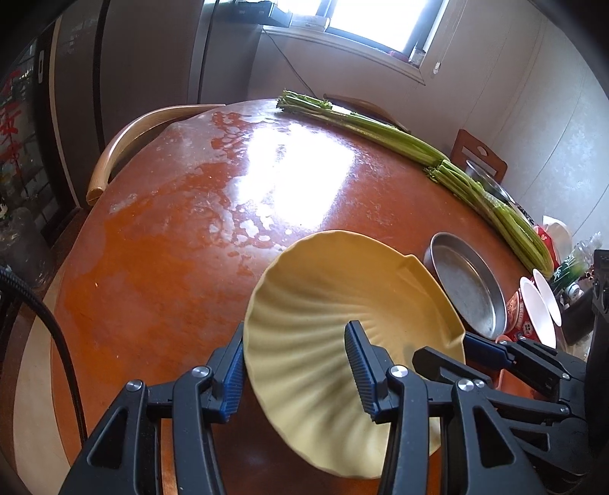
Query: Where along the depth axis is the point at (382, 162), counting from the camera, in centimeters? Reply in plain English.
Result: Looking through the camera, the point at (382, 162) is about 37.4 centimeters away.
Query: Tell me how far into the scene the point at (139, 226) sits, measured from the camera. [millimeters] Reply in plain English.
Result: The point at (139, 226) appears at a camera distance of 158 millimeters.
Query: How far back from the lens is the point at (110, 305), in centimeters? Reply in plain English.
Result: Looking through the camera, the point at (110, 305) is about 11.5 centimeters away.
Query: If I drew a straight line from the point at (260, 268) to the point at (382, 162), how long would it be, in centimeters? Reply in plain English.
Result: In the real scene, the point at (260, 268) and the point at (382, 162) are separated by 33.0 centimeters, point to point.
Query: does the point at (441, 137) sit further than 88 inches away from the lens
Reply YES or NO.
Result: NO.
